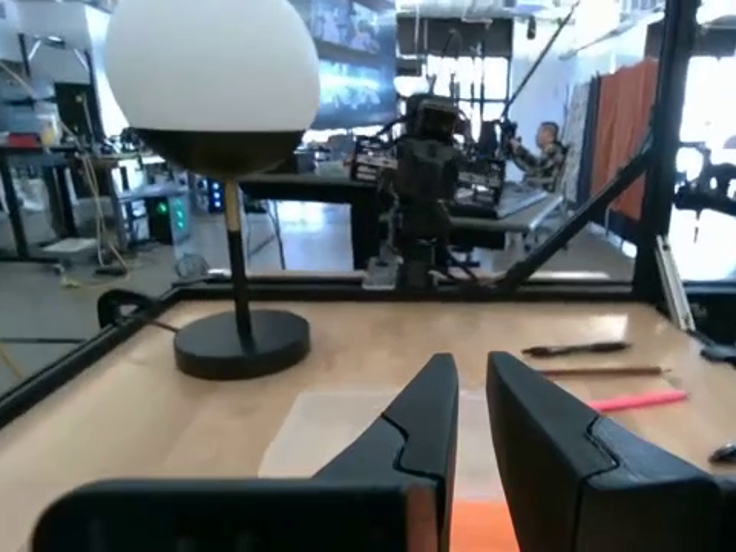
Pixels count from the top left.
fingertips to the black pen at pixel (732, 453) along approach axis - 236 mm
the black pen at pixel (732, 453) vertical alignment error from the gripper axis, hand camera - down: 215 mm
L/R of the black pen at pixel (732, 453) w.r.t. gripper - right
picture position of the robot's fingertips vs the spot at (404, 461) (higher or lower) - higher
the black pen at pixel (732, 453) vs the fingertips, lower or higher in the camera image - lower
